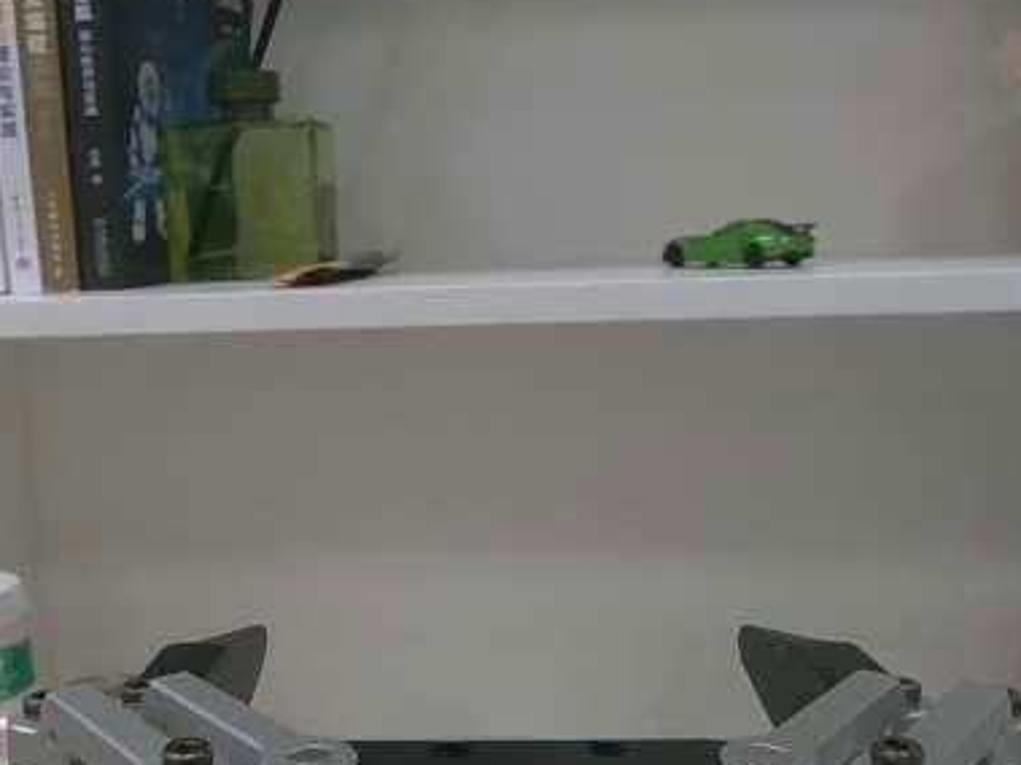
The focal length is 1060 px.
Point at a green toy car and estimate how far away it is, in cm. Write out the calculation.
Location: (750, 243)
Edges: (669, 243), (814, 243)
Span in the image = 814 - 669 = 145 px
Physical span ≈ 7.6 cm
Distance = focal length · physical span / span in the image = 1060 · 7.6 / 145 = 55.6 cm
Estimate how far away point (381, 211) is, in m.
0.720
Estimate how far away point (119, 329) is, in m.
0.502
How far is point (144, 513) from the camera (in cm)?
77.3
